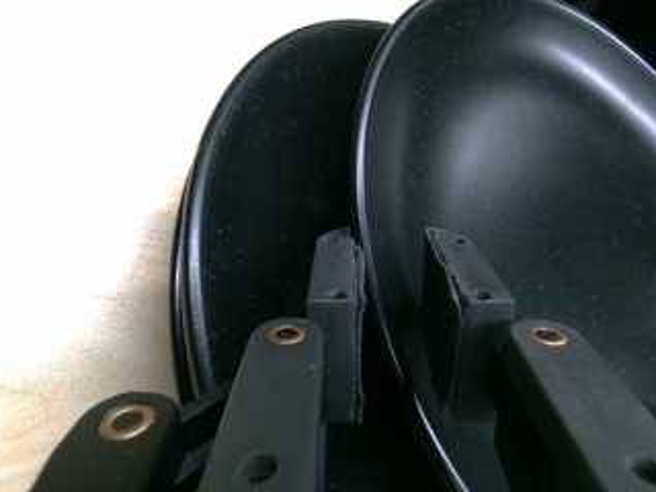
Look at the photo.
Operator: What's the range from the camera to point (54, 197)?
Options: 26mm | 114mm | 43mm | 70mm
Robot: 114mm
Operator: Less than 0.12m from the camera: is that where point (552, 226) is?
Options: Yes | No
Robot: No
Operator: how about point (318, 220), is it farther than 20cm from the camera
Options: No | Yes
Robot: No
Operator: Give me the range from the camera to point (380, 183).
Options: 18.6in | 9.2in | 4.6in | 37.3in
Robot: 4.6in
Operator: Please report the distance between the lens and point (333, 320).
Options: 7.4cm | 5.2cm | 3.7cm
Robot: 7.4cm
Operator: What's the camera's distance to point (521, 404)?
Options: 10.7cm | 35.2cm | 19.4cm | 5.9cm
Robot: 5.9cm
